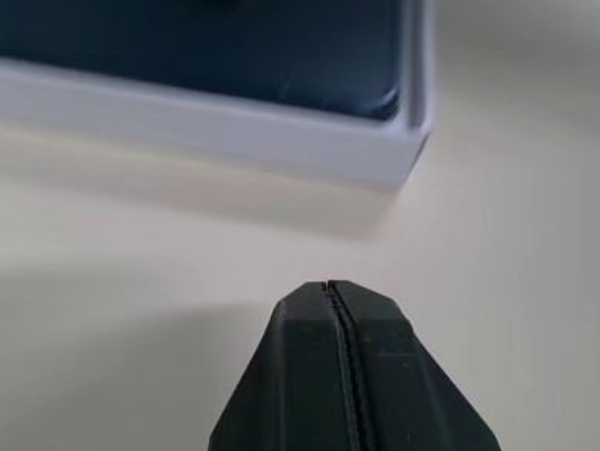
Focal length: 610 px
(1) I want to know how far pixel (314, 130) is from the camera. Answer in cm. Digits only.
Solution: 15.4
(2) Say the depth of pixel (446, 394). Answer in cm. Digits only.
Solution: 6.8
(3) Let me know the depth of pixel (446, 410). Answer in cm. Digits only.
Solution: 6.6
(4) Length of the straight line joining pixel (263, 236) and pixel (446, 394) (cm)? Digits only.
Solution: 8.2
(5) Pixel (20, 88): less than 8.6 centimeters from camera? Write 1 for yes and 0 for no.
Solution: 0
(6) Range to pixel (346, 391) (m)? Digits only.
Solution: 0.067
